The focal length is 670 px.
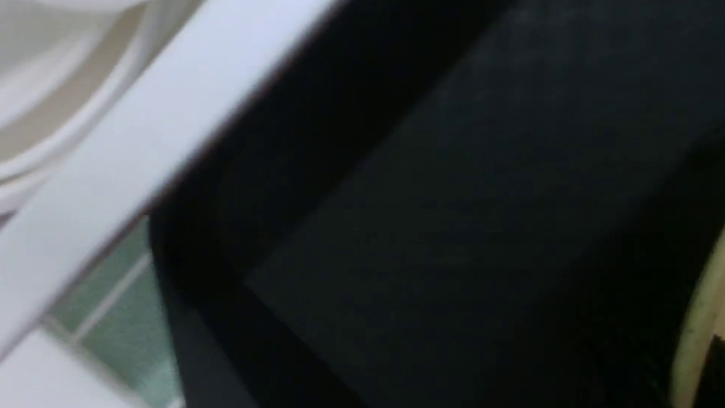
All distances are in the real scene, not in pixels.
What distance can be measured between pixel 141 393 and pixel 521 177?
5.23 inches

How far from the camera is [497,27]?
0.615ft

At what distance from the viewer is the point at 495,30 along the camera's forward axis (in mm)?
188

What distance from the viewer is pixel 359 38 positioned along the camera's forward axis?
0.635 ft

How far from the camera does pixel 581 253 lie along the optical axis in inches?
7.51

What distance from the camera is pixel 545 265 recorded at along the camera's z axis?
19.3 cm

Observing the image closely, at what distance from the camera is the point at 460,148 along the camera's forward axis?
0.632 ft

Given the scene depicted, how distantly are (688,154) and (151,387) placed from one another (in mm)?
174

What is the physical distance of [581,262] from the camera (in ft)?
0.63

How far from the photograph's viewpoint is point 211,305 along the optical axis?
21.0 centimetres

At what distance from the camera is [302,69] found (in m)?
0.20

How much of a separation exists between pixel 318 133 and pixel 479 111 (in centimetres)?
4.7

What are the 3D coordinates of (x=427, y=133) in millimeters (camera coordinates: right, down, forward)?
(19, -20, 194)

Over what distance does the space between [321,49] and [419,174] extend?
4.5cm

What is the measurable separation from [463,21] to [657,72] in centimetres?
5.5

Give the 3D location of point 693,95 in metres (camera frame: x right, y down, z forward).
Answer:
(0.090, -0.030, 0.181)

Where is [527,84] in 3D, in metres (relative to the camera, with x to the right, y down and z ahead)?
(0.046, -0.033, 0.187)
